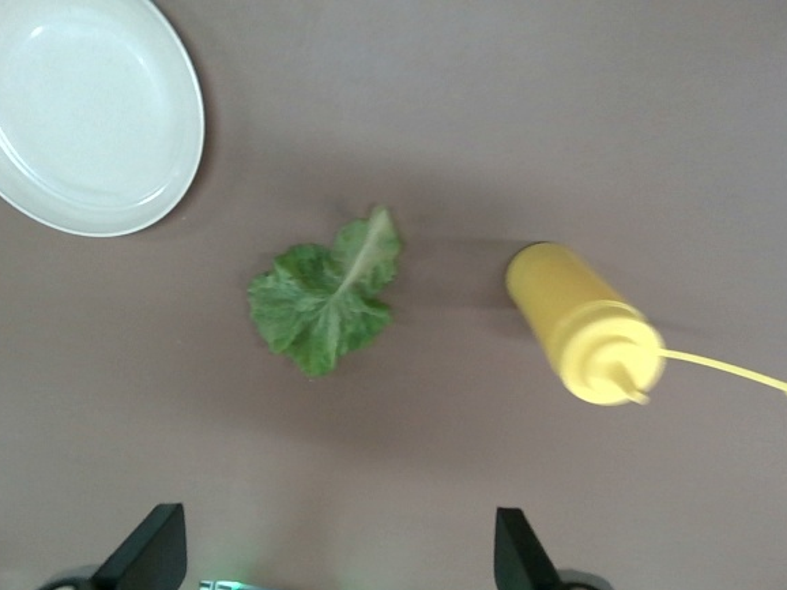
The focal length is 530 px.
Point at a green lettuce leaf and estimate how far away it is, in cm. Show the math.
Pixel: (317, 309)
Edge pixels: (260, 333), (396, 269)
Span in pixels = √((396 − 260)² + (333 − 269)²) = 150 px
True span ≈ 14.0 cm
Depth = focal length × true span ÷ span in pixels = 530 × 14.0 ÷ 150 = 49.5 cm
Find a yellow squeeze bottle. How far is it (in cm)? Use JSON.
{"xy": [609, 354], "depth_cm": 31.1}
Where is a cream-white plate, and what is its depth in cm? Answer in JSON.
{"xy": [72, 108], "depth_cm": 41.5}
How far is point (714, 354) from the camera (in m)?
0.508
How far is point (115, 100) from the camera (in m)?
0.412
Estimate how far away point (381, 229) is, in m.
0.456
